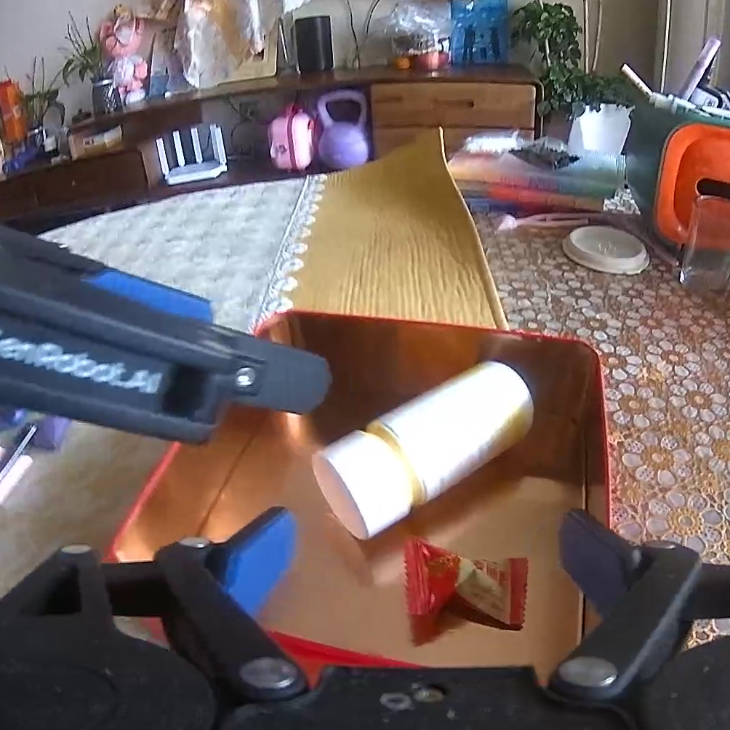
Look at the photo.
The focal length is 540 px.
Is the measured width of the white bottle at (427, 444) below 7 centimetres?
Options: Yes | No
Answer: Yes
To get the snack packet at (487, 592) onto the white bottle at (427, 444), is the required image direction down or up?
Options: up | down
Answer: up
